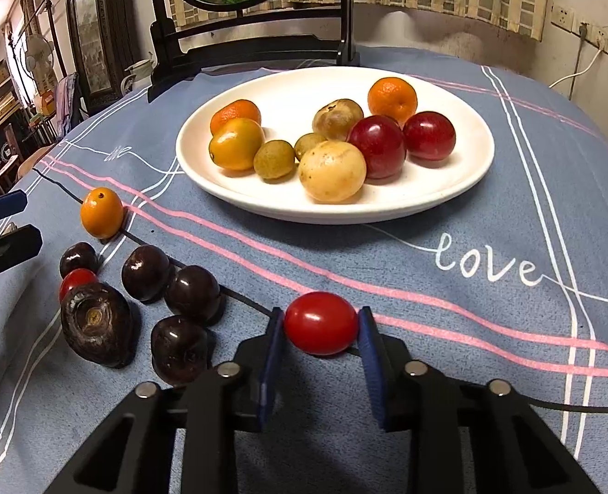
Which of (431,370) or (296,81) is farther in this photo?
(296,81)

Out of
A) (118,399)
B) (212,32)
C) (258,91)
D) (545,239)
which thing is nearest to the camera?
(118,399)

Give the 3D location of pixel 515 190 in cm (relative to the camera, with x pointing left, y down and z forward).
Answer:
(-15.6, -4.2, 16.4)

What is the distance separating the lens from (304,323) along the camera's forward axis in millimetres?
109

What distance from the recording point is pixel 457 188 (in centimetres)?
13.1

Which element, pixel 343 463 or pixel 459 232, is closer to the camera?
pixel 343 463

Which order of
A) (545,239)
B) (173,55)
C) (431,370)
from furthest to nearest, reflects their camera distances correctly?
(173,55) > (545,239) > (431,370)

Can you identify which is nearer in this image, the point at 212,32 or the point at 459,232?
the point at 459,232

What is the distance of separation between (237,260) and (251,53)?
1.268 ft

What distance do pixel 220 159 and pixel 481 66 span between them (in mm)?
477

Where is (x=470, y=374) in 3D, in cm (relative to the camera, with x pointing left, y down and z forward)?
(-7.0, 5.6, 9.7)

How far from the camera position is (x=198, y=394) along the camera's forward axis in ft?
0.220

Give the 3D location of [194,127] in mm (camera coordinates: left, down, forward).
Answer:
(95, -101, 215)

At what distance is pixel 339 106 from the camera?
0.637ft

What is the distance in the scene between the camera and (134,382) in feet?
0.379

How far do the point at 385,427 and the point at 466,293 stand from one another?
3.45 inches

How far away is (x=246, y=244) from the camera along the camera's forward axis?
0.535ft

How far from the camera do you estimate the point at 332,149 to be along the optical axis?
148mm

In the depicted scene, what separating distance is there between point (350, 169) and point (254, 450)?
145mm

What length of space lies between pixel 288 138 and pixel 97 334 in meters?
0.202

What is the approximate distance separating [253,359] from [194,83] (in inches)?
18.79

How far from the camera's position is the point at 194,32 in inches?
14.21

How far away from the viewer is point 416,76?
312 millimetres
